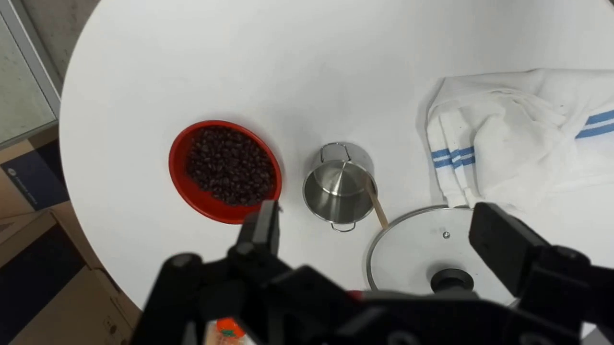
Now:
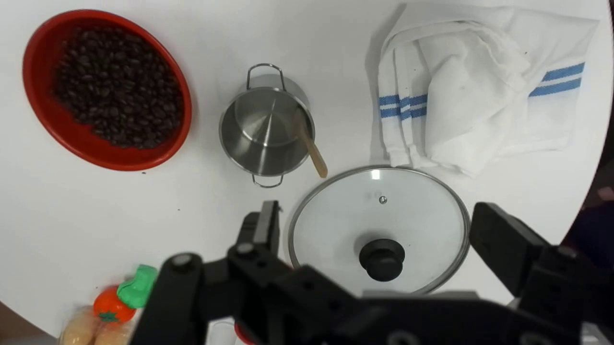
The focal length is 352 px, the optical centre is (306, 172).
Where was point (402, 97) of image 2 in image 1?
[451, 150]
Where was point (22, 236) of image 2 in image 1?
hidden
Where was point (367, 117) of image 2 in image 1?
[423, 168]
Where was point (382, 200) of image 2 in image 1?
[445, 235]
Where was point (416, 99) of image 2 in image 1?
[465, 151]
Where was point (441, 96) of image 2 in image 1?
[486, 148]
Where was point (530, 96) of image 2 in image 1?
[577, 138]
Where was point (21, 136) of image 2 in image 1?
[164, 201]
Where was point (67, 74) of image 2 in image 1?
[195, 158]
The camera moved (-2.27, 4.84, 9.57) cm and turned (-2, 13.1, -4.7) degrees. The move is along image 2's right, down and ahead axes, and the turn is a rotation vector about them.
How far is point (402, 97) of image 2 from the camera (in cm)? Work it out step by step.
Match in image 1: (451, 150)
Lens distortion: small
With the camera's turn undone = (451, 150) rotated by (2, -13.1, 4.7) degrees = (366, 147)
Parallax in y = 147 - 97 = 50 px
Pixels from centre = 147 - 172 = -25 px
Depth = (focal length × move down - pixels from centre × move ahead) / parallax = (352 × 4.84 - (-25) × 9.57) / 50 = (1703.68 - (-239.25)) / 50 = 1942.93 / 50 = 38.9 cm
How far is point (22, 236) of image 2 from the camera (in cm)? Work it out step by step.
Match in image 1: hidden, so can't triangulate
Depth by eye ≈ 52.0 cm
